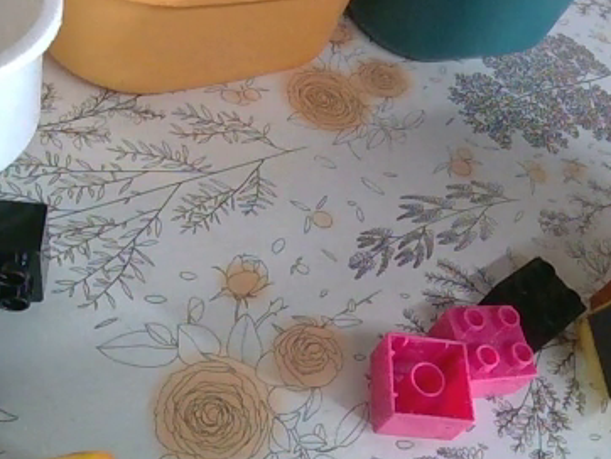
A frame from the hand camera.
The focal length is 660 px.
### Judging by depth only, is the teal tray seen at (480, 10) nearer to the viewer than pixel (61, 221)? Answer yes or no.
no

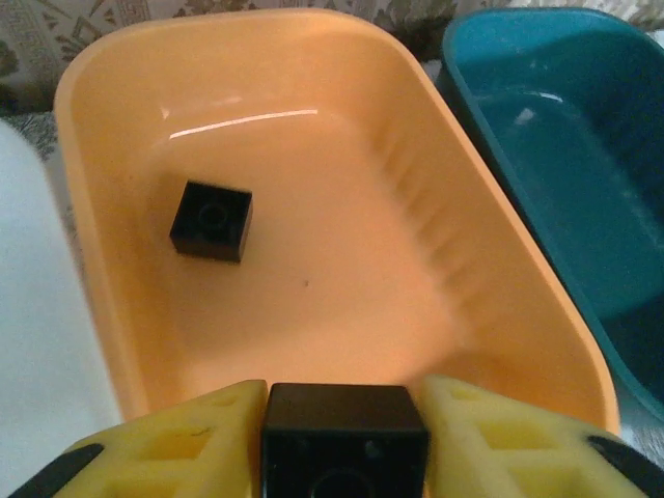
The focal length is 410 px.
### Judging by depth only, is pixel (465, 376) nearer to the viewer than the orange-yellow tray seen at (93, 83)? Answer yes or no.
no

